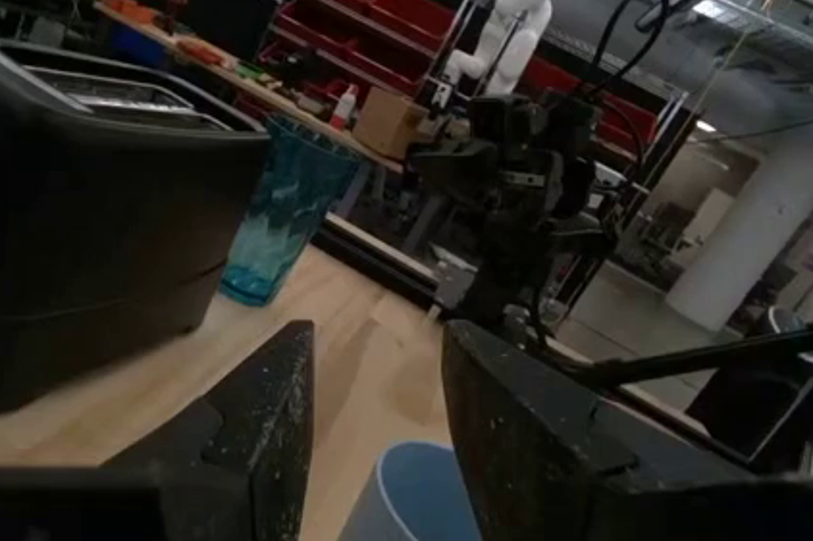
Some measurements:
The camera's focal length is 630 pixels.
Question: Sweeping a sheet leftward across the whole view, which ends up covered last: the toaster or the light blue cup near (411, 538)?
Answer: the toaster

Question: Dragging the mouse pointer from the light blue cup to the toaster in this image, which way would it move, right or left?
Answer: left

